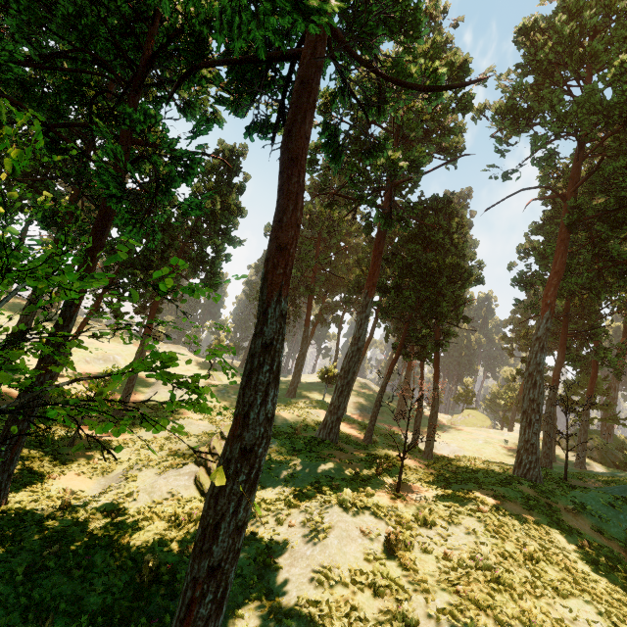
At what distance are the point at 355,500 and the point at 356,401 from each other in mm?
37553

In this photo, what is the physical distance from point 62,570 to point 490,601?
12.4 metres

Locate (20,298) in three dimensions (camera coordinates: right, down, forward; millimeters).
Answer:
(-52968, -2741, 56594)

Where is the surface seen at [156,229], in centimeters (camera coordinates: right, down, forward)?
(-754, -402, 1504)

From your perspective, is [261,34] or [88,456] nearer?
[261,34]

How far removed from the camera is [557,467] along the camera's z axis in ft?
103

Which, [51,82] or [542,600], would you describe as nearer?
[542,600]

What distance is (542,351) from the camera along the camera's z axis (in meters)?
20.7

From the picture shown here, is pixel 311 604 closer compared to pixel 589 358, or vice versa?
pixel 311 604

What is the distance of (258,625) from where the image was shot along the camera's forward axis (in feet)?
26.7

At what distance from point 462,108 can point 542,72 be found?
7168mm

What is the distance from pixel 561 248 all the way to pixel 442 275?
803 cm

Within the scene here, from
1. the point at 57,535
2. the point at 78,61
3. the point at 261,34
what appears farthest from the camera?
the point at 78,61

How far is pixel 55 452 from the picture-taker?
19.3 m

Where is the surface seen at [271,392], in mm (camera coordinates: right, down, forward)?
(-865, 1638, 6512)

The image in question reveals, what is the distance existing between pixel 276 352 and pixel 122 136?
1544 cm

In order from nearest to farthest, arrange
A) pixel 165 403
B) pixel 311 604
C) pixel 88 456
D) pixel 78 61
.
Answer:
pixel 165 403, pixel 311 604, pixel 78 61, pixel 88 456

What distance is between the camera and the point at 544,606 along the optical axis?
8.53 metres

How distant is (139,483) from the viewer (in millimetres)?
15445

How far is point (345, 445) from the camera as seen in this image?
69.4 ft

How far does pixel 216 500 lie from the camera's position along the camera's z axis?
6.11 m

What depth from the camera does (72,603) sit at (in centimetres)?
854

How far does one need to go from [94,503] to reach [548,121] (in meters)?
31.1
